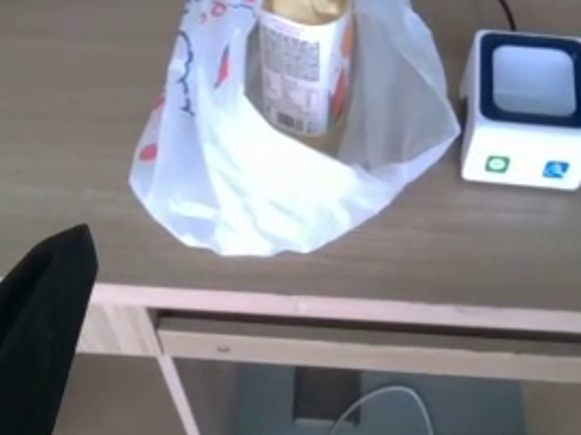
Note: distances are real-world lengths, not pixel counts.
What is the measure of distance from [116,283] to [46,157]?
14.4cm

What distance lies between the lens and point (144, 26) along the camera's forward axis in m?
0.697

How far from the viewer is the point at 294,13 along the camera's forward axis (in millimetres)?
503

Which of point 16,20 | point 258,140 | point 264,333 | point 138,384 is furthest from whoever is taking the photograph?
point 138,384

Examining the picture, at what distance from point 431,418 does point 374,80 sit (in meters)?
0.752

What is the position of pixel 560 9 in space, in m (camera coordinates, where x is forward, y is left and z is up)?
(0.718, -0.265, 0.203)

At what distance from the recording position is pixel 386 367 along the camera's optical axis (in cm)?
62.5

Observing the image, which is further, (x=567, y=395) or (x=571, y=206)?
(x=567, y=395)

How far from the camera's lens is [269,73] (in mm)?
549

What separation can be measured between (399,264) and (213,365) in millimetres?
450

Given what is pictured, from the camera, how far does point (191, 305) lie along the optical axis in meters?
0.523

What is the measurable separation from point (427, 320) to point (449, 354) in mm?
83

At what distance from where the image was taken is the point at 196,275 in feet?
1.703

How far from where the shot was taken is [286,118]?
579 millimetres

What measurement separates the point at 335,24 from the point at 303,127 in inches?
3.84

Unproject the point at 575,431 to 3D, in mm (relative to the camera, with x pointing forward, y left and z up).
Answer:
(934, -380, -288)

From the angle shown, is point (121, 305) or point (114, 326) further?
point (114, 326)

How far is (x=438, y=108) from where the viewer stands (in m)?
0.542

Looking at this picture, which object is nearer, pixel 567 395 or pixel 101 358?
pixel 567 395

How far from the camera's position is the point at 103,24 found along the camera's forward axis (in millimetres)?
699

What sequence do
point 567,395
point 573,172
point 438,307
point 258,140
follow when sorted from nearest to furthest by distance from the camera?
point 258,140
point 438,307
point 573,172
point 567,395

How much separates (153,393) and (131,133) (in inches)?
23.57

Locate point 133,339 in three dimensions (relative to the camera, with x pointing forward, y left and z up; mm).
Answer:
(619, 138, -108)
